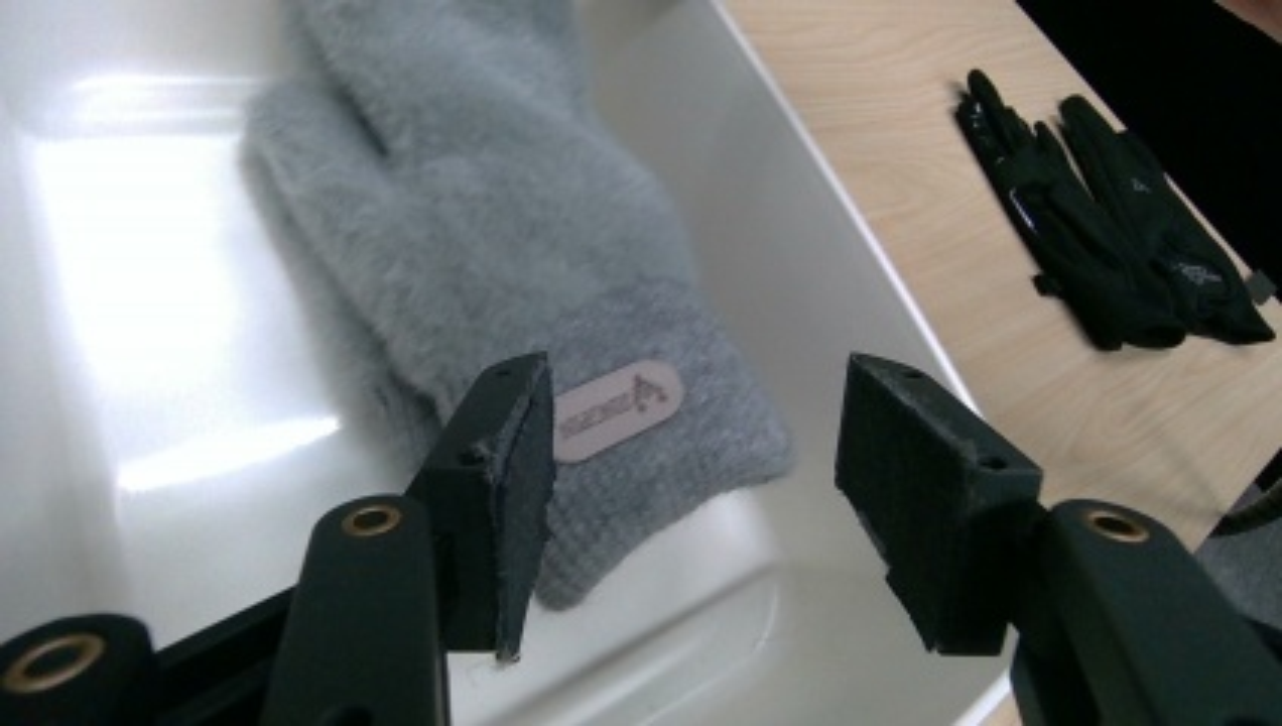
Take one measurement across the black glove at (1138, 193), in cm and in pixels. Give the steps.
Physical span ≈ 22.0 cm
Endpoints: (1070, 97), (1244, 344)
Span in the image = √((1244 − 1070)² + (344 − 97)²) = 302 px
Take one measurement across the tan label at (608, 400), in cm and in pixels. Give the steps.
Physical span ≈ 1.5 cm
Endpoints: (598, 379), (626, 436)
Span in the image = √((626 − 598)² + (436 − 379)²) = 64 px
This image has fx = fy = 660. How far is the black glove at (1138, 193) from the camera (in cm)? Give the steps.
Depth = focal length × physical span / span in the image = 660 × 22.0 / 302 = 48.1 cm
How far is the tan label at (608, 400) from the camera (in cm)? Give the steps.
Depth = focal length × physical span / span in the image = 660 × 1.5 / 64 = 15.5 cm
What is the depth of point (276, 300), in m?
0.21
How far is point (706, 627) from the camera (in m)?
0.21
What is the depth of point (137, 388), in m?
0.18
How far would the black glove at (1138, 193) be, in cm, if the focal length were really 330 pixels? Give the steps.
Depth = focal length × physical span / span in the image = 330 × 22.0 / 302 = 24.0 cm
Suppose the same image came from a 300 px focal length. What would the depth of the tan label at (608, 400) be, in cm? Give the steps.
Depth = focal length × physical span / span in the image = 300 × 1.5 / 64 = 7.0 cm
